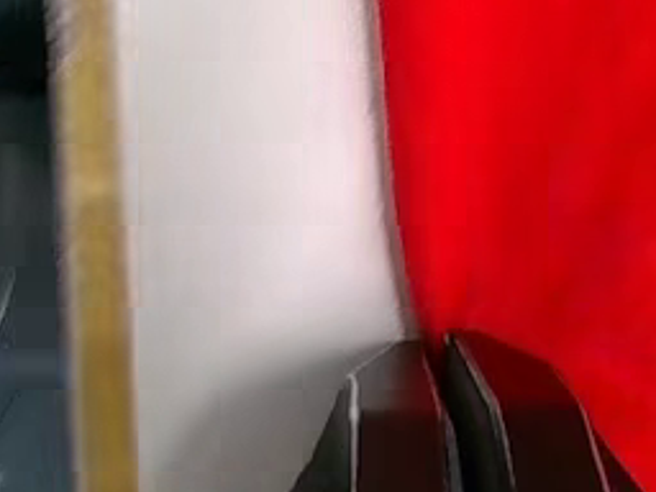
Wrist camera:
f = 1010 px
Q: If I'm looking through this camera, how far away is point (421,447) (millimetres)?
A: 73 mm
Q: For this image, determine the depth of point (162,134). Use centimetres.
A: 10.4 cm
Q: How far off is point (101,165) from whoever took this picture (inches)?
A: 4.1 in
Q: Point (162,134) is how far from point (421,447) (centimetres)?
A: 4.7 cm
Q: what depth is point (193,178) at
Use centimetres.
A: 10.3 cm
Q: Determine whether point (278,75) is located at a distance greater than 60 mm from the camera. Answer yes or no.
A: yes
